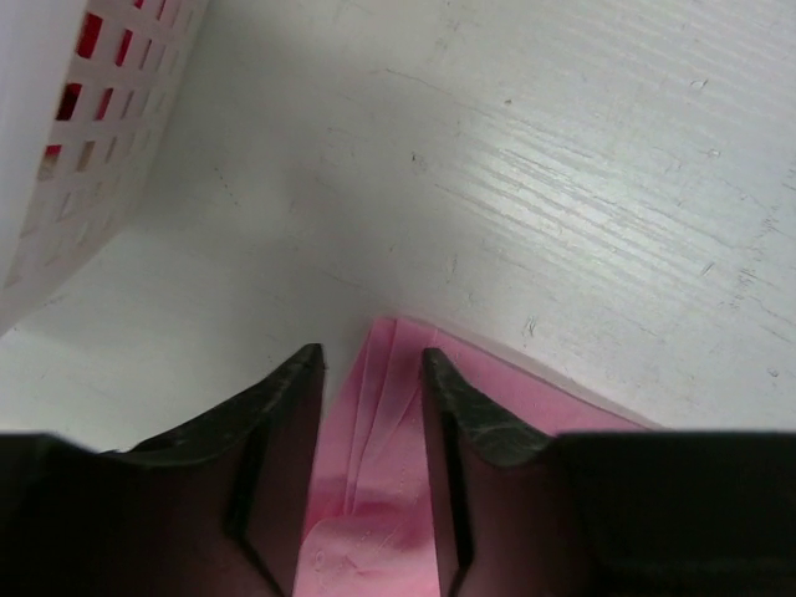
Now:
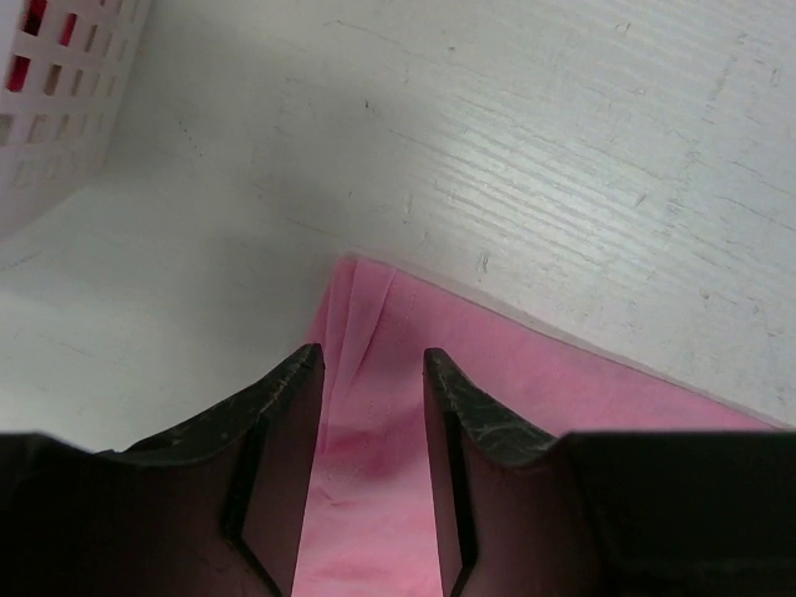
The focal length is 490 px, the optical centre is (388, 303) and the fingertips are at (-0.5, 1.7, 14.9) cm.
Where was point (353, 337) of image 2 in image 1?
[390, 398]
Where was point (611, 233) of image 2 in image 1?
[672, 302]
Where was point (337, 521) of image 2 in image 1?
[363, 588]
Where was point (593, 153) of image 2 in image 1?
[658, 217]
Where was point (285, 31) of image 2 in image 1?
[330, 78]
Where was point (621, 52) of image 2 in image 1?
[695, 111]
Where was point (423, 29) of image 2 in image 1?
[478, 79]
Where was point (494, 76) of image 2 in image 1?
[553, 132]
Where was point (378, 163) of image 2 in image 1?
[423, 219]
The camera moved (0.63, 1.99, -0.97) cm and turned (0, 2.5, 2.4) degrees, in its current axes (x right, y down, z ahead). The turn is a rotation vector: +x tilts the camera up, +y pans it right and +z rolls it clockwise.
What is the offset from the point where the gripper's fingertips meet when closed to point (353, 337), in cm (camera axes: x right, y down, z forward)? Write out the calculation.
Match in image 1: (390, 398)
Lens distortion: small
With the camera's turn undone = (390, 398) rotated by (0, -2.5, -2.4) degrees = (373, 398)
Shift in y = 398 - 337 = 61 px
Pixels from centre = 398 - 303 = 95 px
Depth = (focal length * move down - pixels from centre * move ahead) / shift = (490 * 1.99 - 95 * (-0.97)) / 61 = (975.1 - (-92.15)) / 61 = 1067.25 / 61 = 17.5 cm
Right of the camera = (x - centre x) * depth / focal length = (353 - 388) * 17.5 / 490 = -1.2 cm
Down from the camera = (y - centre y) * depth / focal length = (337 - 303) * 17.5 / 490 = 1.2 cm
From the fingertips = (right, down, depth) - fingertips = (-1.2, 1.2, 17.5) - (-0.5, 1.7, 14.9) = (-0.7, -0.5, 2.6) cm
Is that point where the fingertips would close? no
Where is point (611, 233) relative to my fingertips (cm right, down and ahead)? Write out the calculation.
Match in image 1: (672, 302)
Lens distortion: small
With the camera's turn undone = (672, 302) rotated by (0, -2.5, -2.4) degrees = (644, 291)
Shift in y = 291 - 233 = 58 px
Pixels from centre = 291 - 303 = -12 px
Depth = (focal length * move down - pixels from centre * move ahead) / shift = (490 * 1.99 - (-12) * (-0.97)) / 58 = (975.1 - 11.64) / 58 = 963.46 / 58 = 16.6 cm
Right of the camera = (x - centre x) * depth / focal length = (611 - 388) * 16.6 / 490 = 7.6 cm
Down from the camera = (y - centre y) * depth / focal length = (233 - 303) * 16.6 / 490 = -2.4 cm
From the fingertips = (right, down, depth) - fingertips = (7.6, -2.4, 16.6) - (-0.5, 1.7, 14.9) = (8.1, -4.1, 1.7) cm
Is that point where the fingertips would close? no
